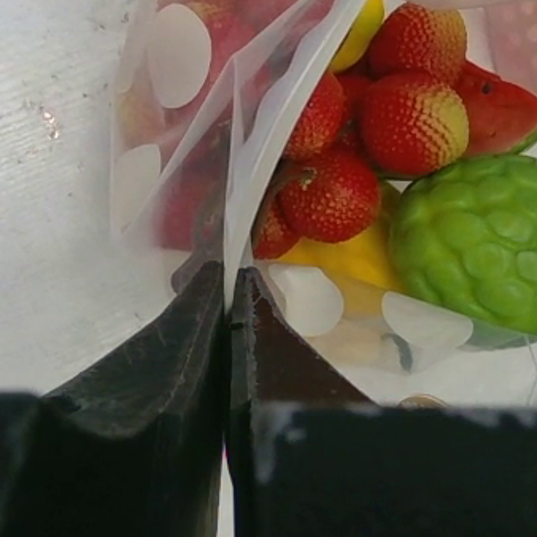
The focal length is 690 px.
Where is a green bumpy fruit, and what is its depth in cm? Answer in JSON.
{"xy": [486, 226], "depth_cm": 24.8}
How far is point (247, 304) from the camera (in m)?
0.116
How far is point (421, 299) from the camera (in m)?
0.265
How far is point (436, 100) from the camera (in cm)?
26.5
